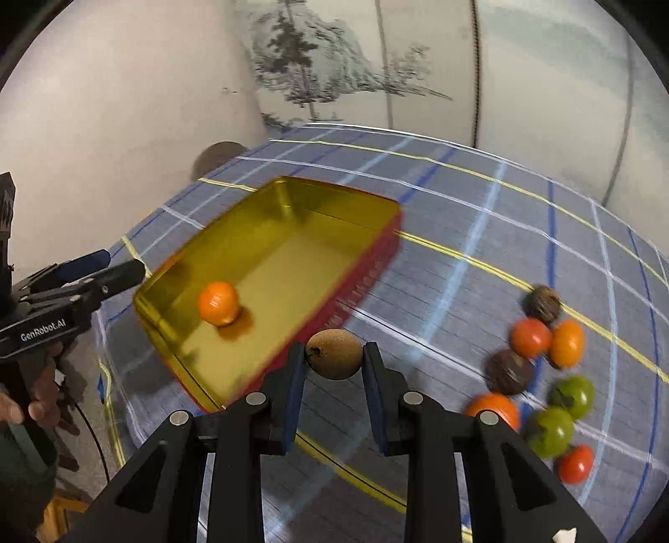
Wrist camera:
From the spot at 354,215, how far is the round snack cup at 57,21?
I don't see any round snack cup in this image.
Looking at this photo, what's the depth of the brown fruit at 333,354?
10.7 cm
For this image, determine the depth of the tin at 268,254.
28.2 cm
